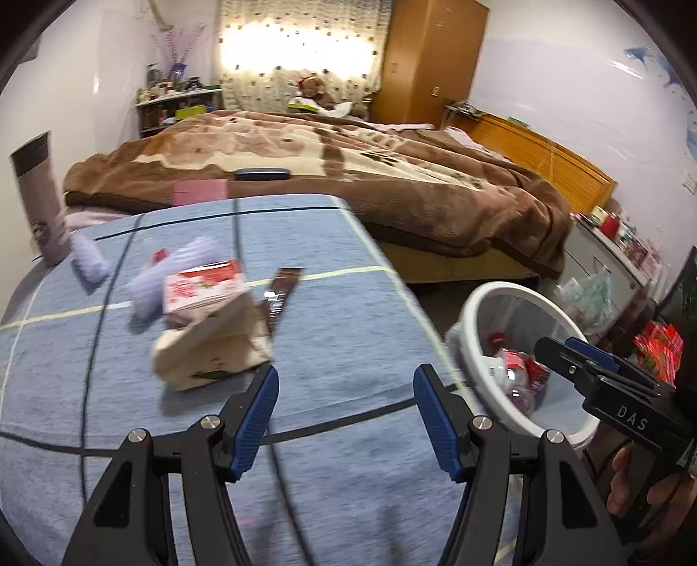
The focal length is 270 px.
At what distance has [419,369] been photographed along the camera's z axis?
108mm

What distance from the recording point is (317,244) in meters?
0.312

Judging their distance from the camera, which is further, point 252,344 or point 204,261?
point 204,261

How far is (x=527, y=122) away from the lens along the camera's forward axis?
112.0 centimetres

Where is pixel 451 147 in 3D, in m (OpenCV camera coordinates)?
(0.575, -0.828, 1.200)

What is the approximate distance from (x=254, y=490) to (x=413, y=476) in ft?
0.341

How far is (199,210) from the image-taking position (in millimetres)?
337

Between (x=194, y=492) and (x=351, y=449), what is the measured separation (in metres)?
0.132

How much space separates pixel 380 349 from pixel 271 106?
2.542 meters

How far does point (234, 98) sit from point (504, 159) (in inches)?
83.91

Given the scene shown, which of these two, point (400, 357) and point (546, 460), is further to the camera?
point (400, 357)

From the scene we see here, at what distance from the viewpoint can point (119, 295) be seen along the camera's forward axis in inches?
8.20

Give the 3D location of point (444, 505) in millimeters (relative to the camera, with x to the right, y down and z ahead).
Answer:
(67, 139, 132)

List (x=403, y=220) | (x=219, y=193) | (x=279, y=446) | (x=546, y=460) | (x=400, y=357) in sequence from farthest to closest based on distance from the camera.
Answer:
(x=403, y=220) → (x=219, y=193) → (x=400, y=357) → (x=279, y=446) → (x=546, y=460)

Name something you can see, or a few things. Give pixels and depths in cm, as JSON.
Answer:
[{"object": "blue cloth-covered table", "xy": [340, 331], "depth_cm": 22.8}, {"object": "red-and-white carton", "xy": [203, 290], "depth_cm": 19.5}, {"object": "crumpled beige paper bag", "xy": [214, 348], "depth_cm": 17.8}, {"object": "dark brown snack wrapper", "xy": [279, 296], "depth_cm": 24.5}]

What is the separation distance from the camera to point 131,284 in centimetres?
18.1

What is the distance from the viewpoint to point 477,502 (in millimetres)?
44

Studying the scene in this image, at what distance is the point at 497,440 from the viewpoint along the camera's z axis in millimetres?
63
